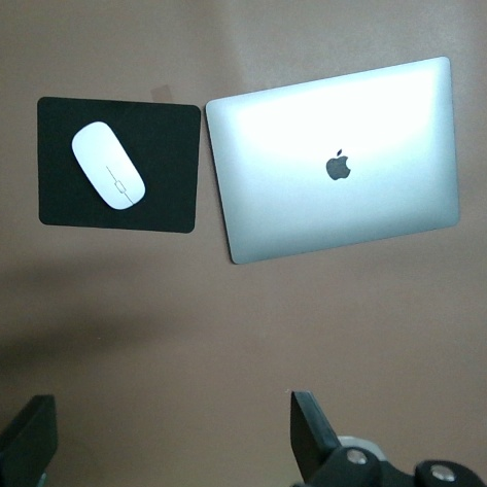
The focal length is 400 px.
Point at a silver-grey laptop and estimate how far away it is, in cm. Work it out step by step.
Location: (336, 162)
Endpoints: (219, 182), (454, 140)
Size in the image = √((454 - 219)² + (182 - 140)²) = 239 px
Actual size ≈ 30.1 cm
Distance = focal length · actual size / size in the image = 400 · 30.1 / 239 = 50.4 cm
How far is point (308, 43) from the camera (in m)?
0.482
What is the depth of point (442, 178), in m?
0.508
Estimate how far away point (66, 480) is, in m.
0.605
